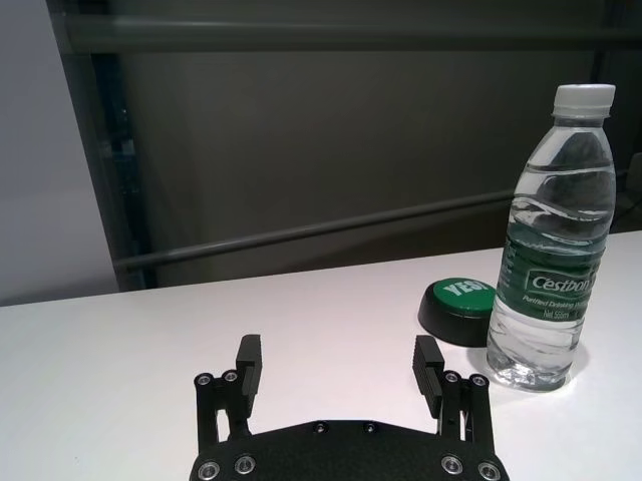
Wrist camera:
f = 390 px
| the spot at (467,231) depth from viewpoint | 48.6 inches. |
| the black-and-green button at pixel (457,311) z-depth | 14.7 inches. |
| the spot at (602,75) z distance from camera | 46.9 inches. |
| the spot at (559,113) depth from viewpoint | 9.7 inches. |
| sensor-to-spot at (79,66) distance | 21.7 inches. |
